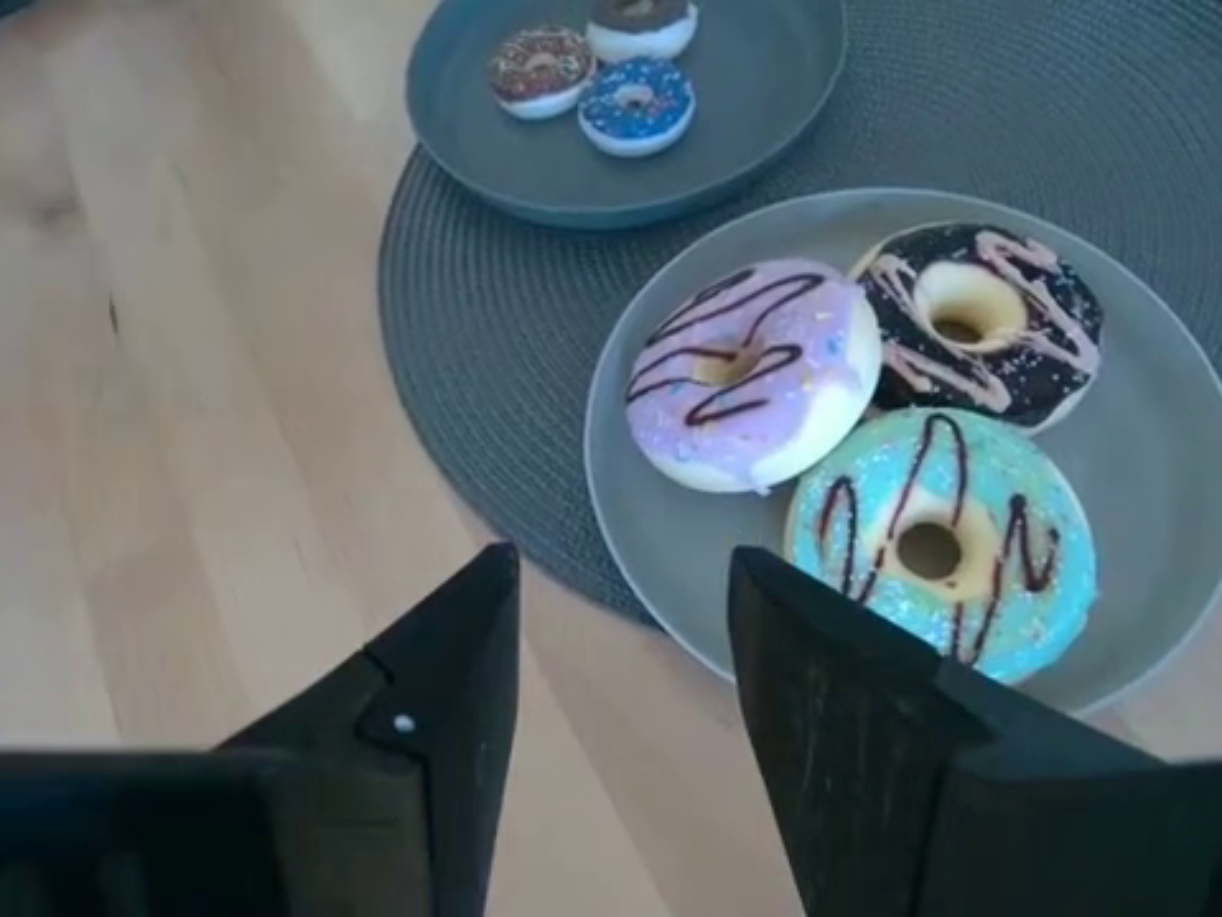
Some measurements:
Which direction, left or right as seen in the image, should the pink donut at (747, 370) be nudged to get it closer to the green donut at (935, 541)? Right.
Sliding the green donut at (935, 541) away from the pink donut at (747, 370)? Push it right or left, as the camera sees it? Right.
With columns numbered from the right edge, is the column shift that would bring the chocolate donut at (986, 322) to the centre negative or positive? Positive.
